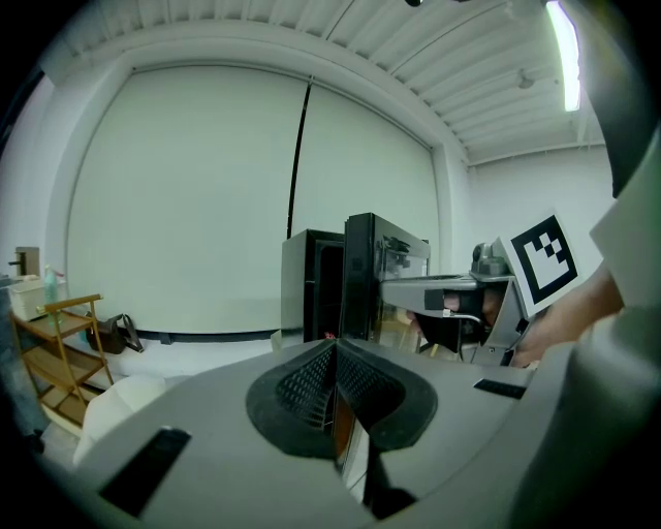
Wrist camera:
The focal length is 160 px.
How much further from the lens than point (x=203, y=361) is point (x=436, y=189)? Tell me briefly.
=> by 985 millimeters
